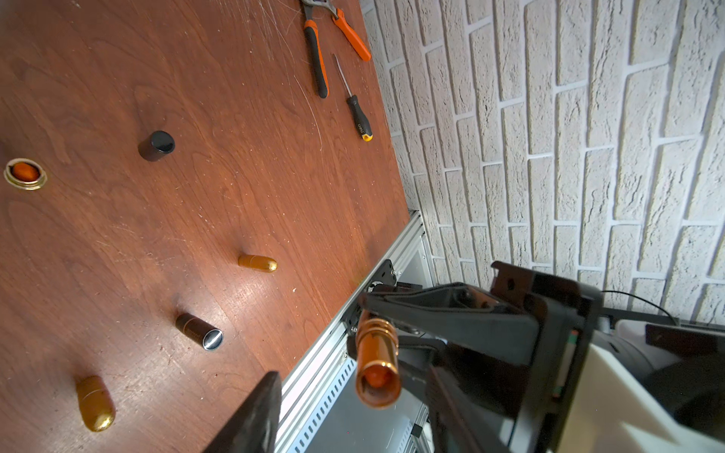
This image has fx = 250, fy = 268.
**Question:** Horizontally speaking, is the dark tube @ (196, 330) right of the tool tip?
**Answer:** no

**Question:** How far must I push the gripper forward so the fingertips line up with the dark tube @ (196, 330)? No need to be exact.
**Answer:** Close to 13 cm.

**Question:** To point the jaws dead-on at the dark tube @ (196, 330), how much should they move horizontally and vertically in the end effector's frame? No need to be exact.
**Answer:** You'd move 17 cm to the left and 11 cm down.

